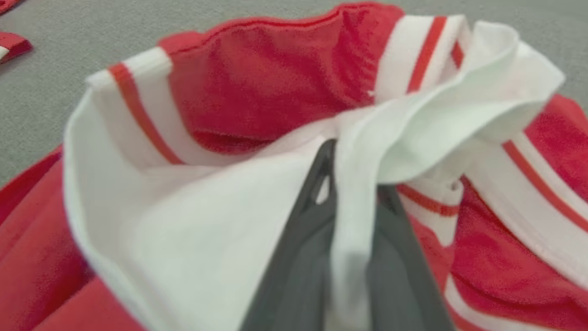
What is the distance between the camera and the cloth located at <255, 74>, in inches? 4.8
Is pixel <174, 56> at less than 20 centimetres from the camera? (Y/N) Y
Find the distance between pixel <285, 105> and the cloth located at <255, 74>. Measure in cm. 1.4
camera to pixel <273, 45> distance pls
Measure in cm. 11.6
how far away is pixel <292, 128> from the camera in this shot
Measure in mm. 133
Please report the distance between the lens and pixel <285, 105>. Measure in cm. 12.8
